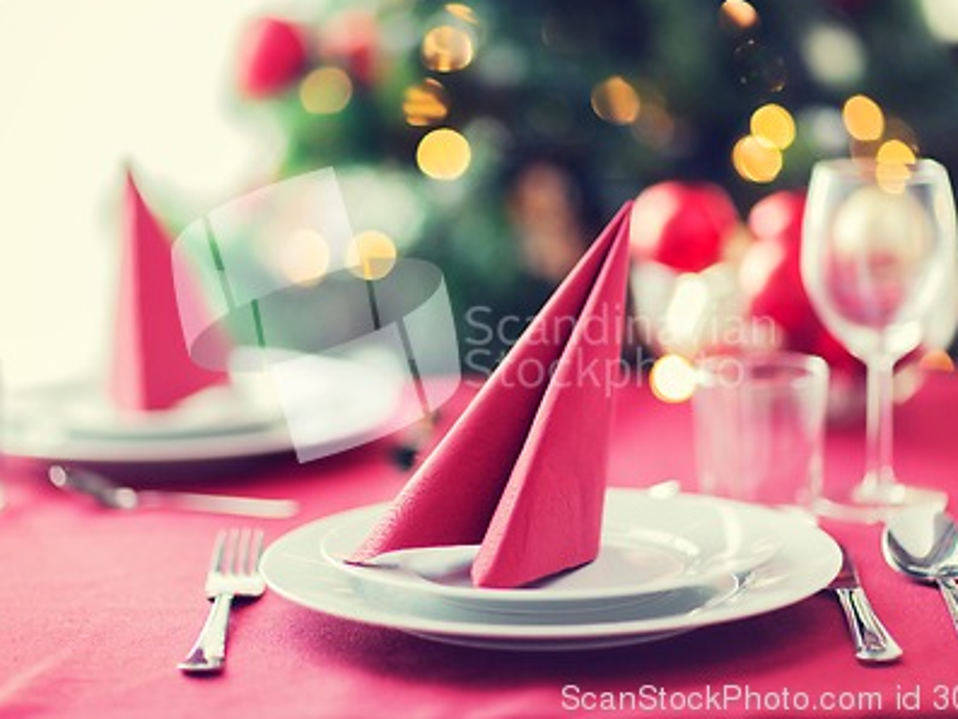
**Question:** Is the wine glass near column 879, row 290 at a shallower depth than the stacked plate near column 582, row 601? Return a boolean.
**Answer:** false

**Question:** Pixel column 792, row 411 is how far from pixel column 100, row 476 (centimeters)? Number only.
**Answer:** 39.6

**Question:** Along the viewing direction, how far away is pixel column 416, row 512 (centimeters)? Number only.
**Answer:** 114.4

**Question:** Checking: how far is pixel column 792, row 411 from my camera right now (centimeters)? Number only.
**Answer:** 140.6

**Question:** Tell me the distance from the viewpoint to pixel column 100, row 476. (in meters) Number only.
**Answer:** 1.439

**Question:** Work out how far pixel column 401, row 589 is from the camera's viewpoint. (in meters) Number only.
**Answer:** 1.140

